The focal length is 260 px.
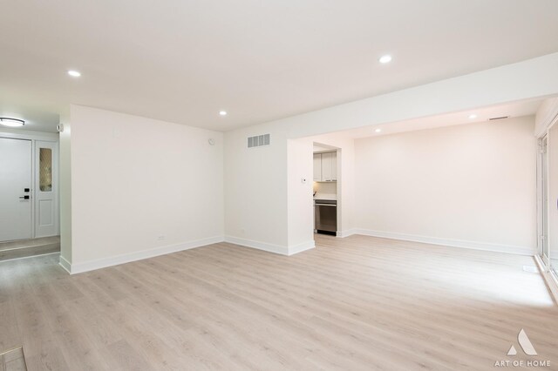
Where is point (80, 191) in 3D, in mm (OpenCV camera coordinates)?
(-3229, 92, 4199)

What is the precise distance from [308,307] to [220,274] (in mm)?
1667

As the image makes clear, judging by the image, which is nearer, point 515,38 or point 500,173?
point 515,38

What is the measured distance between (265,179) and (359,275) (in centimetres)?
267

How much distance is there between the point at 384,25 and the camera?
2146 mm

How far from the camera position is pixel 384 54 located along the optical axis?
8.58 feet

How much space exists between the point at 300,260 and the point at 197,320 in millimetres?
2386

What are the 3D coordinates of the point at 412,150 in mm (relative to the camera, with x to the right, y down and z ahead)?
(3228, -852, 6223)

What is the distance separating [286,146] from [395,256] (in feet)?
9.72

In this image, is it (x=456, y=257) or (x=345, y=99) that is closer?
(x=345, y=99)

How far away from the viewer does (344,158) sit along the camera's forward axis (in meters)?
6.83

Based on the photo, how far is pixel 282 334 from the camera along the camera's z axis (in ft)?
7.79

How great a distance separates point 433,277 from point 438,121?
3.17 metres

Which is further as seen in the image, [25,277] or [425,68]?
[25,277]

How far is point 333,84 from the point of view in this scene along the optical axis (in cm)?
338

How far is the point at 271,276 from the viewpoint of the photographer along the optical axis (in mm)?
3902

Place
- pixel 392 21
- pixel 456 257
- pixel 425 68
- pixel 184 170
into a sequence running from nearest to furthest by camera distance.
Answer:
pixel 392 21, pixel 425 68, pixel 456 257, pixel 184 170

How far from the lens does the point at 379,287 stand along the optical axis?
3.42m

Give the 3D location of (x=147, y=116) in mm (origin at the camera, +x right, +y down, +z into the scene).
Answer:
(-2492, -1316, 4898)

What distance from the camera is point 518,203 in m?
4.97

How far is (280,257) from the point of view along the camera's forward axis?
4.95m

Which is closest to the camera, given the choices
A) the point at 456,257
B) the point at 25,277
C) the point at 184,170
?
the point at 25,277

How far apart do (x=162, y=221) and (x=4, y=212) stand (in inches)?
162
